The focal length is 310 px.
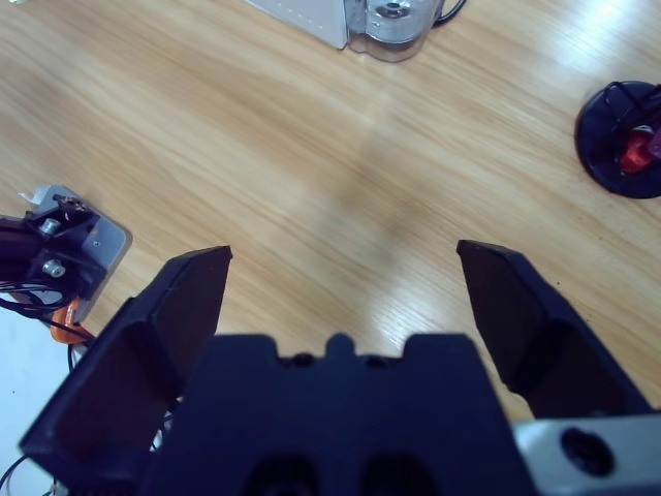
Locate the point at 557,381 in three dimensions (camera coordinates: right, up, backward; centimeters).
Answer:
(5.3, -2.9, -7.3)

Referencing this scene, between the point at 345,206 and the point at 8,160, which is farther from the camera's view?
the point at 8,160

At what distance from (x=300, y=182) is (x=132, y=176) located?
0.180 metres

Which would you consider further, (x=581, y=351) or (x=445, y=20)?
(x=445, y=20)

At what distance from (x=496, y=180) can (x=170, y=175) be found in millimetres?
324

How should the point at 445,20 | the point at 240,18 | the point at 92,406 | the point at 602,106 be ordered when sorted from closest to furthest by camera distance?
the point at 92,406, the point at 602,106, the point at 445,20, the point at 240,18

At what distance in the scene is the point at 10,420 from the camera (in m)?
0.325

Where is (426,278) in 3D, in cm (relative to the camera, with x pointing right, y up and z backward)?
(8.2, -1.5, -29.0)

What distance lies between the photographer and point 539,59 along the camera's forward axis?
29.0cm

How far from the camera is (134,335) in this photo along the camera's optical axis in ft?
0.227

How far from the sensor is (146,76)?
0.327m

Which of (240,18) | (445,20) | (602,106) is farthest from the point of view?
(240,18)

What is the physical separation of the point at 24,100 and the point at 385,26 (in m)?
0.415

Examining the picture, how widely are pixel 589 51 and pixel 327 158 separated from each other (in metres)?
0.272

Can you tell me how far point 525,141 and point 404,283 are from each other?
0.176 metres

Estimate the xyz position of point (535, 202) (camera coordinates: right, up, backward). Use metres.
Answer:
(0.183, 0.056, -0.284)

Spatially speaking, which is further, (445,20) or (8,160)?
(8,160)

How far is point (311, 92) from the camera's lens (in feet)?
1.014

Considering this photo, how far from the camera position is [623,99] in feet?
0.885

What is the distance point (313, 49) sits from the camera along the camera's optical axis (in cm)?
31.1

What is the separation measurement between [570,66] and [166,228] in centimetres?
42.8

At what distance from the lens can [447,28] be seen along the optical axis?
30.0 cm

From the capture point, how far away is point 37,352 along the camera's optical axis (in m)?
0.326
